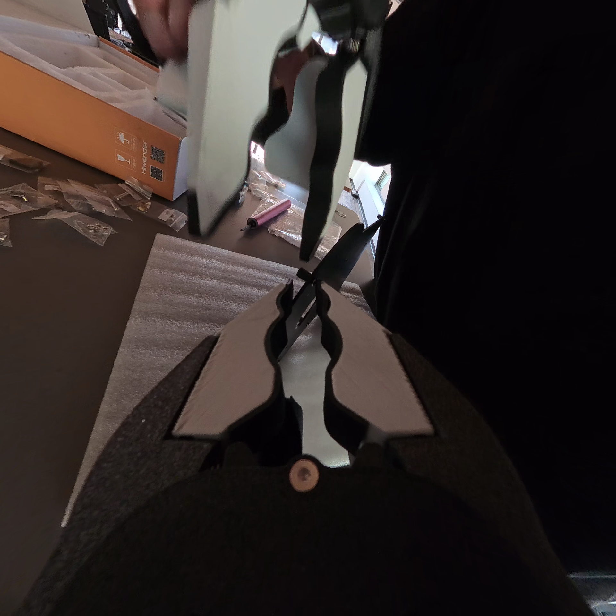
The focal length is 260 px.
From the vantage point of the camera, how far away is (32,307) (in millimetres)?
201

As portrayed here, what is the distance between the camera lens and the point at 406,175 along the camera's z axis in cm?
29.4

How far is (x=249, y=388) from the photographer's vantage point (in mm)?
74

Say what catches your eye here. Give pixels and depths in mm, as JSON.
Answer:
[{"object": "white foam sheet", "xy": [186, 300], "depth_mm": 268}, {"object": "dark table", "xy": [66, 300], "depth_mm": 216}, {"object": "thin black plate", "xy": [336, 256], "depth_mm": 164}, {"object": "pink screwdriver", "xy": [270, 213], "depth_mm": 461}, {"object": "orange box", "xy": [83, 126], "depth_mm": 319}]

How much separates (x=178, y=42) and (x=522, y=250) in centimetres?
23.8

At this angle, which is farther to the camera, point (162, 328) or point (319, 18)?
point (162, 328)

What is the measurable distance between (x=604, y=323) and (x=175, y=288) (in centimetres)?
34.3

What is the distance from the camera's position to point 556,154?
171 mm

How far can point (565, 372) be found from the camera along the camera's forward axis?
0.588 ft

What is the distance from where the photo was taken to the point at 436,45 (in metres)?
0.233

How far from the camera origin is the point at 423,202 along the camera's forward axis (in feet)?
0.863

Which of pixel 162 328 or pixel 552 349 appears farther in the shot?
pixel 162 328

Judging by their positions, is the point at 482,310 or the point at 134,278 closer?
the point at 482,310

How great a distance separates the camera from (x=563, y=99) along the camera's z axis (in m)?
0.167

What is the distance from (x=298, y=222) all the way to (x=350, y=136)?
0.399 meters

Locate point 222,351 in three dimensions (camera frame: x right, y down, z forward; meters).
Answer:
(-0.029, 0.015, 0.087)

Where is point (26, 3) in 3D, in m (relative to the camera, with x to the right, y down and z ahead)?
(-0.512, -0.554, 0.470)

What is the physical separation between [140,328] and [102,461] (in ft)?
0.643
